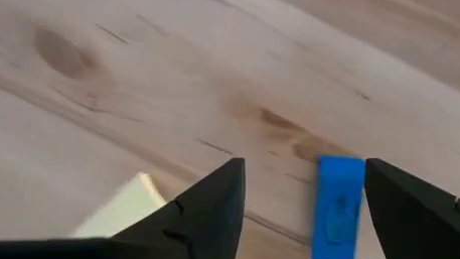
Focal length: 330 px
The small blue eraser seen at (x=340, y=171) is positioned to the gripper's right.
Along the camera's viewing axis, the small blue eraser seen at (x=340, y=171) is 14 cm out.
